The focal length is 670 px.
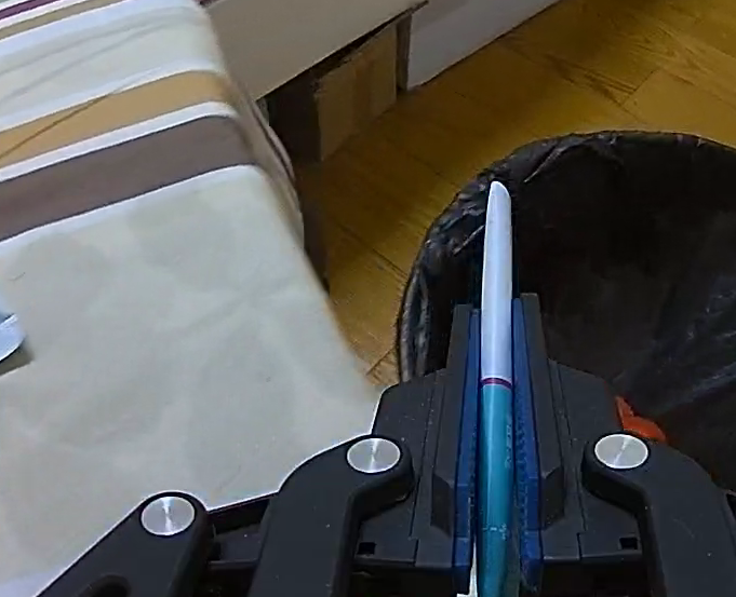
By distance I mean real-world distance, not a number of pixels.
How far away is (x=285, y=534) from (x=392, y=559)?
12 mm

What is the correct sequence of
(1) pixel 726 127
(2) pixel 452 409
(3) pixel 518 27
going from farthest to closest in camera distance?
(3) pixel 518 27 > (1) pixel 726 127 > (2) pixel 452 409

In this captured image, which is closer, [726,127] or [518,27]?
[726,127]

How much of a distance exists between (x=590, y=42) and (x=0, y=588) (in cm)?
140.4

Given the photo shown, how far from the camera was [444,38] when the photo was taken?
44.80 inches

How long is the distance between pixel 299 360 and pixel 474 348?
0.087m

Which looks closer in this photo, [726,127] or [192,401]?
[192,401]

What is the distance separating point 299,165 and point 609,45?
72.2 centimetres

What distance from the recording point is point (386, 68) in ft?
3.502

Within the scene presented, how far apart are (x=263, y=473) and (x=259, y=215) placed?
8.8 cm

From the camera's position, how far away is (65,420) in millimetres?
175

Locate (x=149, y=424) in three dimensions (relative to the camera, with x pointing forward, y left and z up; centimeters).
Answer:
(17.6, 6.1, -3.7)

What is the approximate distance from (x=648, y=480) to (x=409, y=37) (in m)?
1.095

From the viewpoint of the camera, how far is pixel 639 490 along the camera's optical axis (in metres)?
0.073

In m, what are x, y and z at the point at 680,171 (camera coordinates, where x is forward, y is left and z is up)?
(0.335, -0.174, 0.068)

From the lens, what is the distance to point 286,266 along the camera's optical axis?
20.7 cm

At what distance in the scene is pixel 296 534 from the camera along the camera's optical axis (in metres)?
0.073

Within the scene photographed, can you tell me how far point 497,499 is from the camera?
9.4 centimetres

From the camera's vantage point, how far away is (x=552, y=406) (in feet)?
0.304

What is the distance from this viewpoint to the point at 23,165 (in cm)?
22.7

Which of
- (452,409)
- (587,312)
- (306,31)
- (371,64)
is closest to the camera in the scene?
(452,409)

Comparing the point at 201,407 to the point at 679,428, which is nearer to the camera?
the point at 201,407

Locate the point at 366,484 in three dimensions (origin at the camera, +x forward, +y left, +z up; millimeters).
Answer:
(80, 1, -23)
